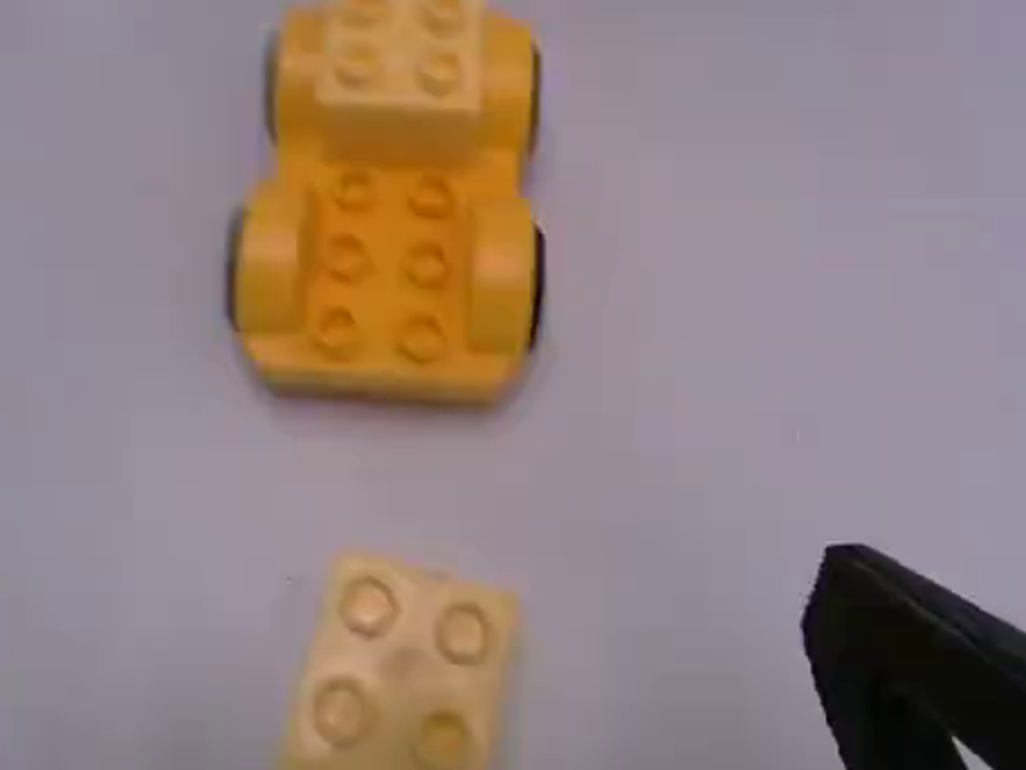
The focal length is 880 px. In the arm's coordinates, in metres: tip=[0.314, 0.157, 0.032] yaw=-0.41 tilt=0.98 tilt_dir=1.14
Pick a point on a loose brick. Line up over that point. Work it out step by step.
Loose brick: pixel (398, 685)
Spot straight below the gripper: (385, 664)
Error right in the image: about 0.002 m
Error up in the image: about -0.004 m
Image right, in the arm's axes = (cos(yaw), sin(yaw)) = (cos(-0.41), sin(-0.41)) = (0.917, -0.399)
Image up, in the arm's axes = (-sin(yaw), cos(yaw)) = (0.399, 0.917)
Move = error right * image right + error up * image up = 0.002 * (0.917, -0.399) + (-0.004) * (0.399, 0.917) = (0.000, -0.004) m
Goal = tip + move = (0.314, 0.157) + (0.000, -0.004) = (0.314, 0.153) m
Length of the move = sqrt(0.000^2 + (-0.004)^2) = 0.004 m
Lined up to begin with (within 0.02 m)? 0.004 < 0.02, so yes
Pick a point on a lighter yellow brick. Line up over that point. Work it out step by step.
Lighter yellow brick: pixel (402, 68)
Spot straight below the gripper: (385, 664)
Error right in the image: about 0.003 m
Error up in the image: about 0.108 m
Image right, in the arm's axes = (cos(yaw), sin(yaw)) = (cos(-0.41), sin(-0.41)) = (0.917, -0.399)
Image up, in the arm's axes = (-sin(yaw), cos(yaw)) = (0.399, 0.917)
Move = error right * image right + error up * image up = 0.003 * (0.917, -0.399) + 0.108 * (0.399, 0.917) = (0.046, 0.098) m
Goal = tip + move = (0.314, 0.157) + (0.046, 0.098) = (0.360, 0.255) m
Length of the move = sqrt(0.046^2 + 0.098^2) = 0.108 m
Lined up to begin with (within 0.02 m)? 0.108 >= 0.02, so no
